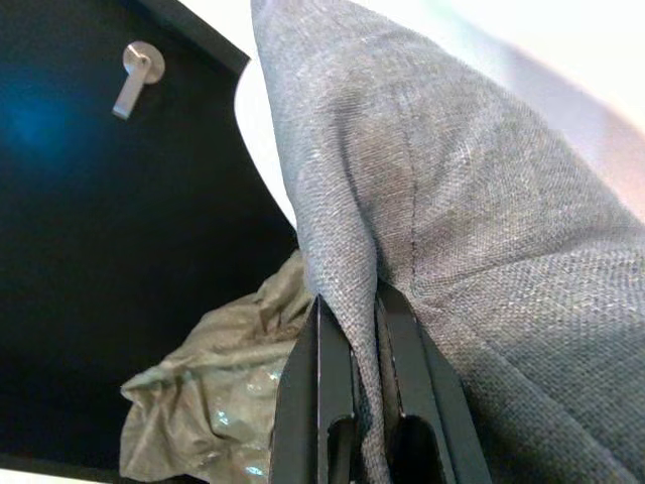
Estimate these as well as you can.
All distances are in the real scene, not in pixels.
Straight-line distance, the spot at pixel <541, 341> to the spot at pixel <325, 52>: 0.11 metres.
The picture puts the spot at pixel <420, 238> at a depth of 0.11 metres.
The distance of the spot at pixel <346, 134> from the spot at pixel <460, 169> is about 0.03 metres.
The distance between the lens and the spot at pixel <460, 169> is 0.11 metres.
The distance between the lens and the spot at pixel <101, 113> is 0.64 metres.
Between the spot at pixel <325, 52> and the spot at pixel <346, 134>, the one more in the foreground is the spot at pixel <346, 134>.
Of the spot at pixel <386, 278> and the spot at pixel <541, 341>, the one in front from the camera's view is the spot at pixel <541, 341>.
